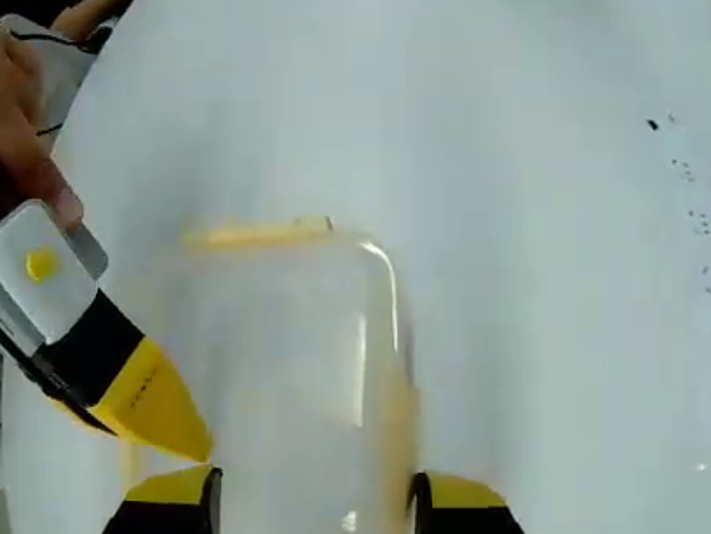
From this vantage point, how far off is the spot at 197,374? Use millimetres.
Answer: 192
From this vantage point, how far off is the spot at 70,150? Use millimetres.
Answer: 290
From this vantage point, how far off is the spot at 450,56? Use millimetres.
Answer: 248
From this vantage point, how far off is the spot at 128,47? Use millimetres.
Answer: 336
